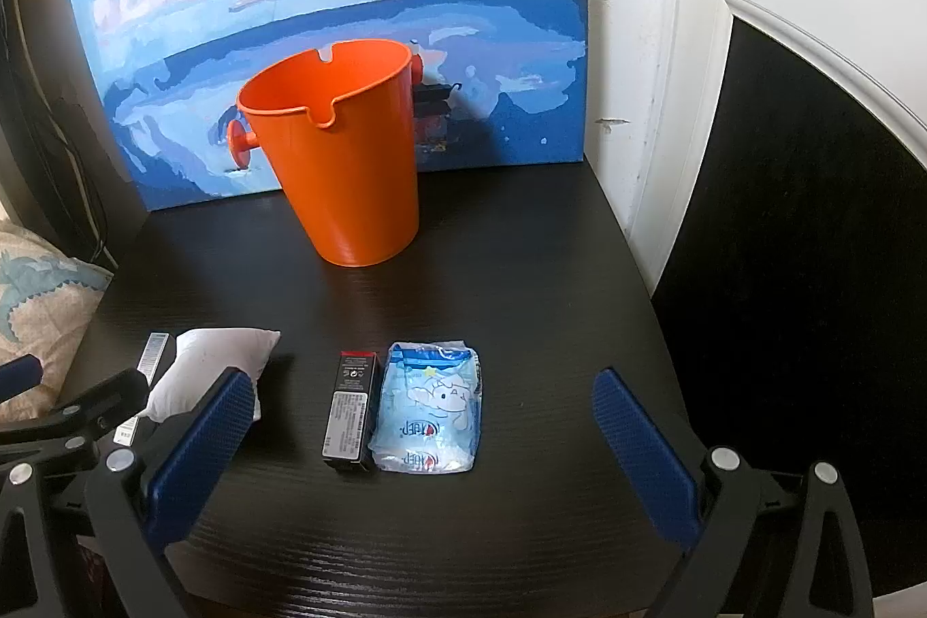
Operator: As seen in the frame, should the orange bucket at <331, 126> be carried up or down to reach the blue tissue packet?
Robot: Down
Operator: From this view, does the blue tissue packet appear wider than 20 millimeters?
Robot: Yes
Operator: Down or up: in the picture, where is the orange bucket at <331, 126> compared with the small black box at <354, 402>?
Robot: Up
